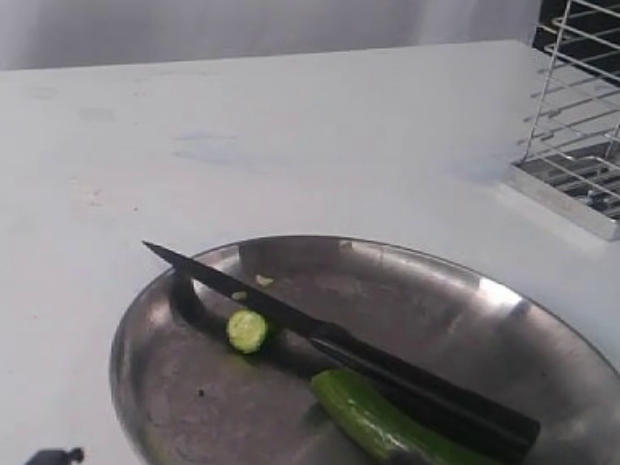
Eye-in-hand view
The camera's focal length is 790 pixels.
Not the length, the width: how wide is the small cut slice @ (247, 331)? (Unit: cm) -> Approx. 2.0 cm.
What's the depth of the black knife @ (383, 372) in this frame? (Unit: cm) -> Approx. 37.2 cm.
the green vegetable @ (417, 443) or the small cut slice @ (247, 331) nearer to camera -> The green vegetable.
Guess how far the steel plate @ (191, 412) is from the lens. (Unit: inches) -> Approx. 13.9 in.
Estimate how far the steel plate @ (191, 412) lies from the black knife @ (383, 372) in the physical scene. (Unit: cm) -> Approx. 9.3 cm.
